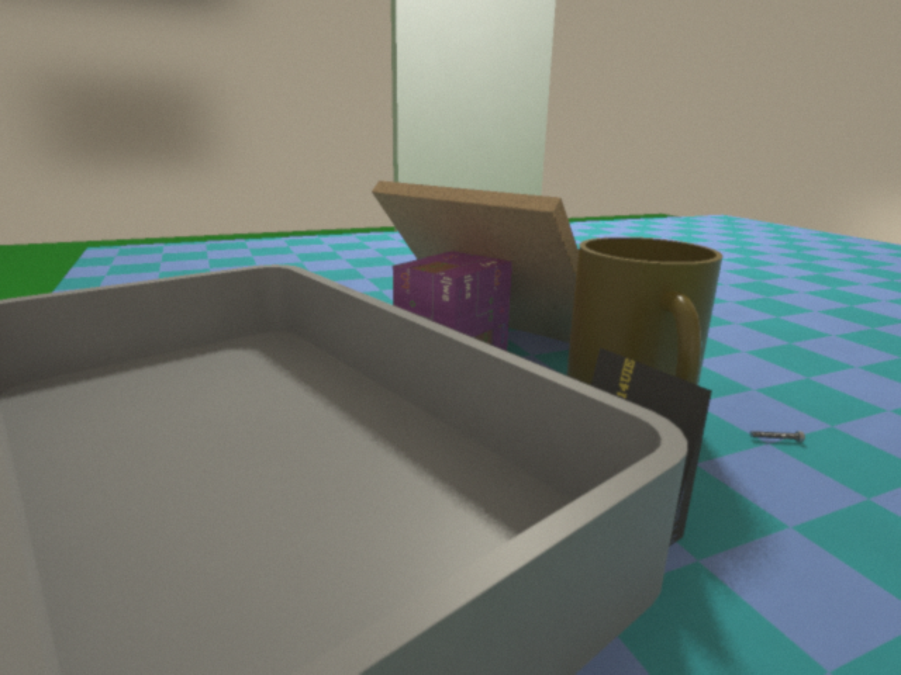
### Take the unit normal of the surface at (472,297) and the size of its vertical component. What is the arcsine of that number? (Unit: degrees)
0

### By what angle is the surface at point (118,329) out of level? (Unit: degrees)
90

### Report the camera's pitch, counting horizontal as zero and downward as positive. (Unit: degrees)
20

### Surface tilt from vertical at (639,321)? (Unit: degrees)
0

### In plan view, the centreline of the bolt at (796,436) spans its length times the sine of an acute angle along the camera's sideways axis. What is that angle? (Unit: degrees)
86

